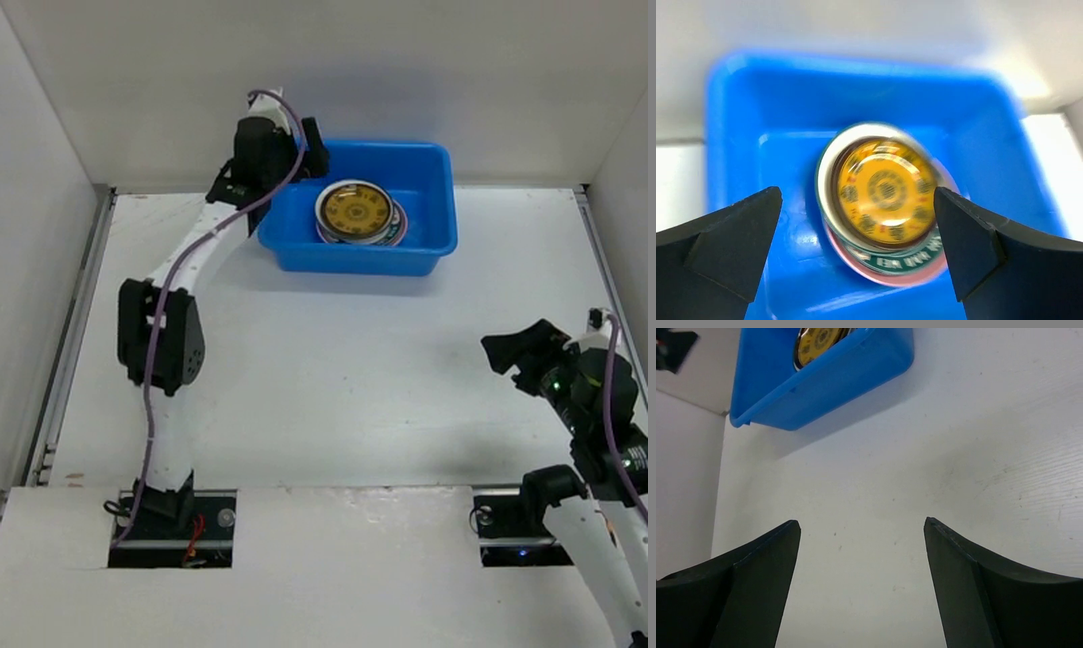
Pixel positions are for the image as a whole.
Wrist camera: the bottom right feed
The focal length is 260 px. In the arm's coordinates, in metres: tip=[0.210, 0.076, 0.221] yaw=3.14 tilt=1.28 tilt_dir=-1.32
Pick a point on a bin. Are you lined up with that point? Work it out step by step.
Bin: at (823, 381)
Going straight down, the gripper lands at: (980, 547)
Gap right in the picture ≈ -0.181 m
Gap up in the picture ≈ 0.269 m
Picture right, in the arm's axes = (cos(yaw), sin(yaw)) = (cos(3.14), sin(3.14)) = (-1.000, 0.002)
Picture up, in the arm's axes = (-sin(yaw), cos(yaw)) = (-0.002, -1.000)
Move = gap right × picture right + gap up × picture up = -0.181 × (-1.000, 0.002) + 0.269 × (-0.002, -1.000) = (0.180, -0.269) m
Target = tip + move = (0.210, 0.076) + (0.180, -0.269) = (0.390, -0.193) m
Length of the move = √(0.180² + (-0.269)²) = 0.324 m
Lined up (within 0.02 m)? 0.324 ≥ 0.02, so no
